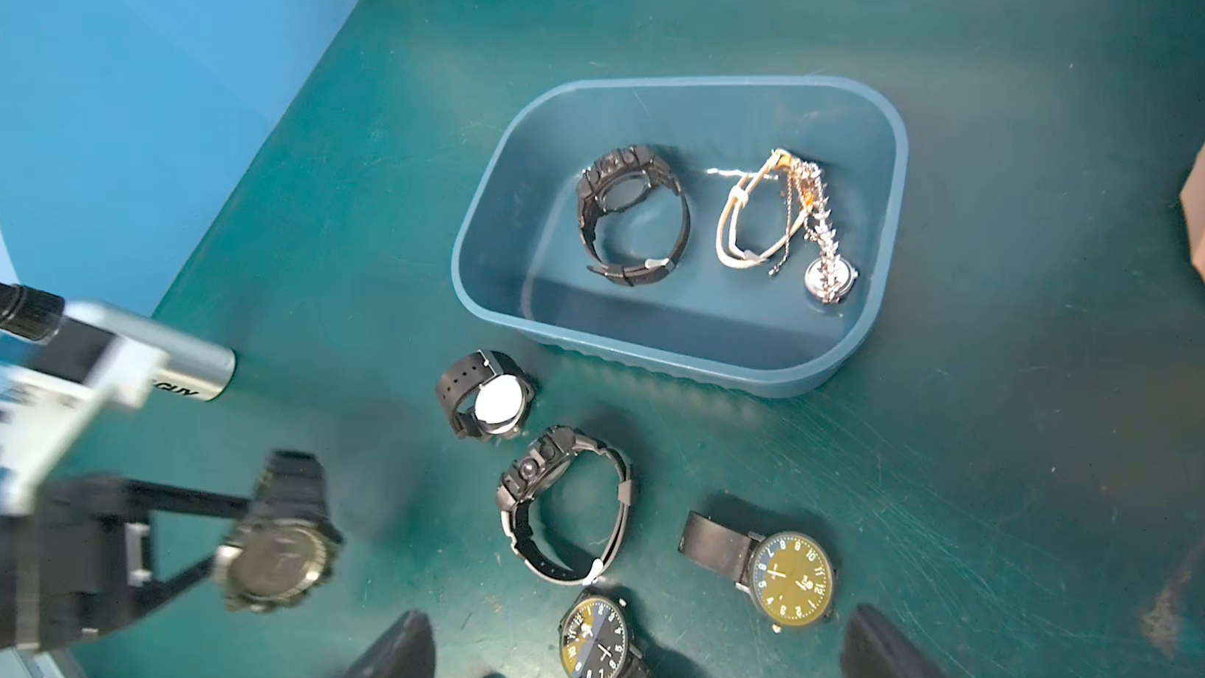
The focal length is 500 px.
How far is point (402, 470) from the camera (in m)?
0.349
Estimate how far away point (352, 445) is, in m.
0.372
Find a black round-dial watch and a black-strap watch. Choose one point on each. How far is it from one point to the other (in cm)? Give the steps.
Black round-dial watch: pixel (781, 568), depth: about 23.6 cm
Black-strap watch: pixel (628, 174), depth: about 31.5 cm
Offset across the image: about 21.5 cm
Depth offset = 31.5 - 23.6 = 7.9 cm
Straight-line distance = sqrt(offset across the image^2 + depth offset^2) = sqrt(21.5^2 + 7.9^2) = 22.9 cm
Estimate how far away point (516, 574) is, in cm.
29.6
